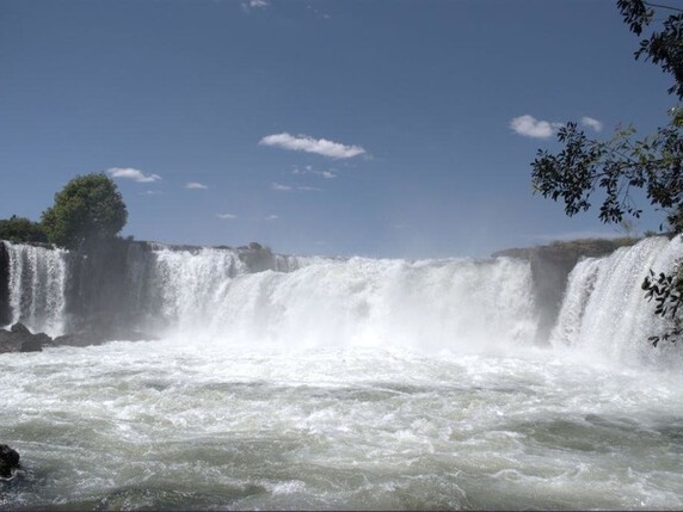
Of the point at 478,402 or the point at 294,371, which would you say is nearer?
the point at 478,402

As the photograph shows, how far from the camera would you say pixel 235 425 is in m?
10.2

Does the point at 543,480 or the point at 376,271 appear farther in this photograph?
the point at 376,271

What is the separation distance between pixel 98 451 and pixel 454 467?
17.3 ft

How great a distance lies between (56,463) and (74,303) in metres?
27.5

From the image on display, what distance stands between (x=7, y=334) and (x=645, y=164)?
2500 centimetres

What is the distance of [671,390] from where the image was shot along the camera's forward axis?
13662 mm

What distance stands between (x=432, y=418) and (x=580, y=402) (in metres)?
3.72

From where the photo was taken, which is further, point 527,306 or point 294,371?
point 527,306

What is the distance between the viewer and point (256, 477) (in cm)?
742

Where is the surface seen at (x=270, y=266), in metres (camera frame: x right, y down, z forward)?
(-4.41, 0.67, 35.43)

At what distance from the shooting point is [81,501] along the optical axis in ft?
21.7

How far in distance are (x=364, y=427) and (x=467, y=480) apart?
3.00 m

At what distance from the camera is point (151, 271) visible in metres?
34.6

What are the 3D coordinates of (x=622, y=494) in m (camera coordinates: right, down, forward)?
(3.39, 2.87, 6.78)

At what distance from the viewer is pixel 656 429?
998cm

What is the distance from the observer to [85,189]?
39.2 m

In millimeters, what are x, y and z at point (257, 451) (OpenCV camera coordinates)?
(-1264, 2946, 8580)

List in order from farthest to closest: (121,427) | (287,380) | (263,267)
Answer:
(263,267), (287,380), (121,427)

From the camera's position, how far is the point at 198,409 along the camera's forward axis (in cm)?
1154

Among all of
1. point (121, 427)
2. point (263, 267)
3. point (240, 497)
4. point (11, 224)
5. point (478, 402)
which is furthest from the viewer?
point (11, 224)

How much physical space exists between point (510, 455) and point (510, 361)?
35.8 ft

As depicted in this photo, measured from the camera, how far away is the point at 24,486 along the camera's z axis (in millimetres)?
7135
